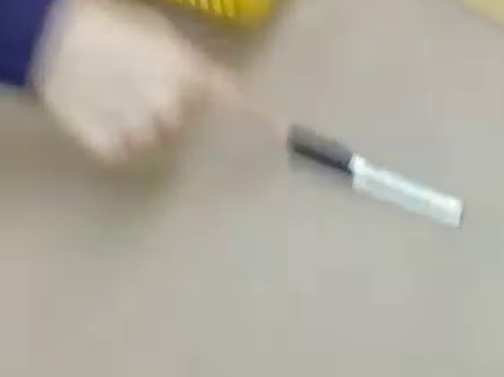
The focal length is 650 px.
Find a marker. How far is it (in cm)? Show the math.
Position in the image: (376, 183)
Edge pixels: (287, 137), (460, 220)
Span in the image = sqrt((460 - 287)^2 + (220 - 137)^2) = 192 px
Actual span: about 14.0 cm
Depth = focal length * actual span / span in the image = 650 * 14.0 / 192 = 47.4 cm
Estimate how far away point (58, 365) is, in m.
0.451
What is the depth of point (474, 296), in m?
0.457
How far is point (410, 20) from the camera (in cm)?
49.0
